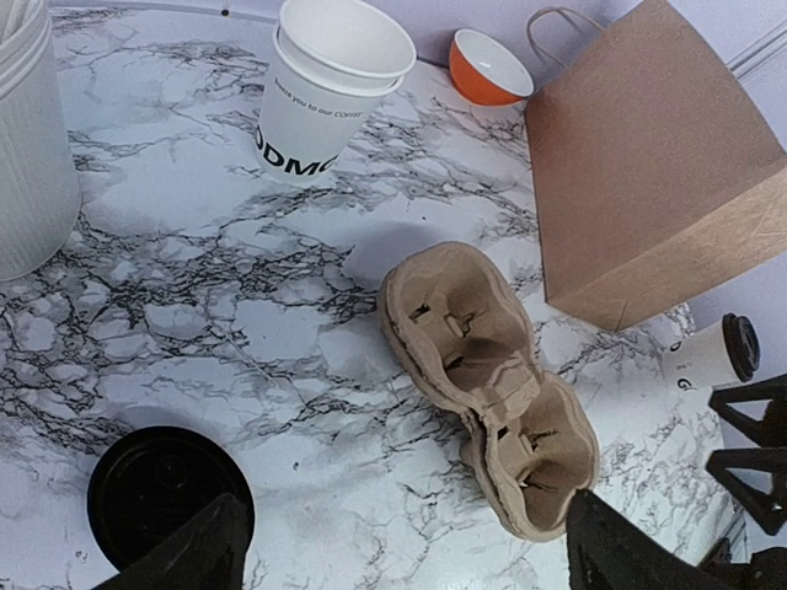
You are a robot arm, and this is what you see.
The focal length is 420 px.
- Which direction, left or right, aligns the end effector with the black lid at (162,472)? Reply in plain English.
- From what I can see, left.
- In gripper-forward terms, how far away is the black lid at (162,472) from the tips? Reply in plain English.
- That'd be 7 cm.
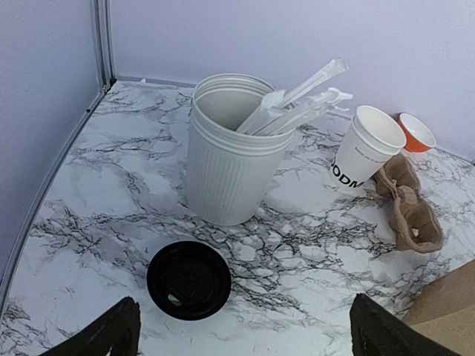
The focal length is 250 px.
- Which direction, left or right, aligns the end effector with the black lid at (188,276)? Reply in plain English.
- From what I can see, left.
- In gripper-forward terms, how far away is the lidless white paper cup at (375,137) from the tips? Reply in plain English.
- That'd be 23 cm.
